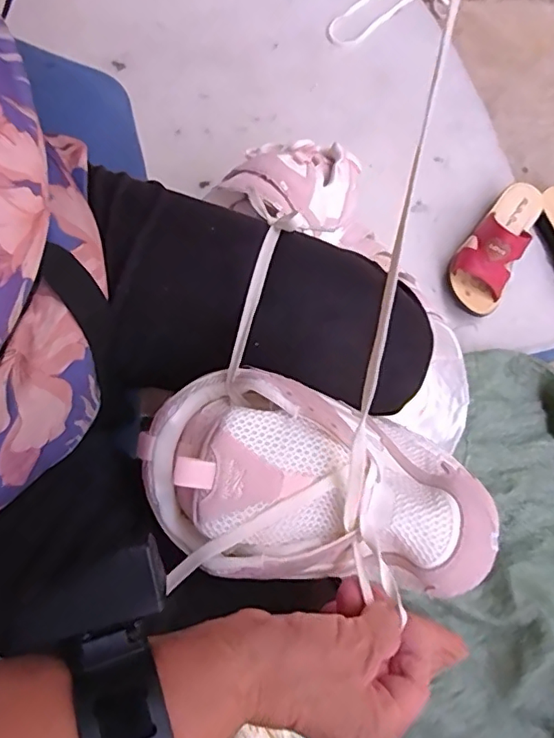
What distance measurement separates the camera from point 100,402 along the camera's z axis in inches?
15.02

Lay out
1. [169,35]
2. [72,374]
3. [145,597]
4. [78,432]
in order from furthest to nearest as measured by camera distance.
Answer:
[169,35]
[78,432]
[72,374]
[145,597]

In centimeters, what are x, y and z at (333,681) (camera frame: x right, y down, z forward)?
(2.4, 14.2, 25.9)

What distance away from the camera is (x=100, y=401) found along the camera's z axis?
14.98 inches

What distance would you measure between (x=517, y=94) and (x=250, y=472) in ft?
3.004

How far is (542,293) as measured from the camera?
0.899 m

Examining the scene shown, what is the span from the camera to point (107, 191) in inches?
15.12

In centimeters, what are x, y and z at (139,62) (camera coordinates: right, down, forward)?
(-23.9, -52.7, 88.1)

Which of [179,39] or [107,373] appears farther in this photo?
[179,39]

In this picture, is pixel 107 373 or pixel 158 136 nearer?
pixel 107 373

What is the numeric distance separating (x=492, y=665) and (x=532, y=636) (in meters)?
0.067

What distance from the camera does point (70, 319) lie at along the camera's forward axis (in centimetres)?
31.4

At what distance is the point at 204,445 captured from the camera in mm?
311

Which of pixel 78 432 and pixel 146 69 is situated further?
pixel 146 69

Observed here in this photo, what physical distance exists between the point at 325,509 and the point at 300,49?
89.3cm

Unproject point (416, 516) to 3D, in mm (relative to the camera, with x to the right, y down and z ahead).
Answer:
(78, 85, 333)

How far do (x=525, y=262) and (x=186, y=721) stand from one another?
854 millimetres

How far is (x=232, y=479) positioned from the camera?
303mm

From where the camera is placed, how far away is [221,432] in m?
0.308

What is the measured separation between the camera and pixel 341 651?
26.4cm

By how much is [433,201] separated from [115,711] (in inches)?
33.52

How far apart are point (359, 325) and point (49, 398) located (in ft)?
0.672

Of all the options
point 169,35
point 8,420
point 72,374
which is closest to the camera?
point 8,420
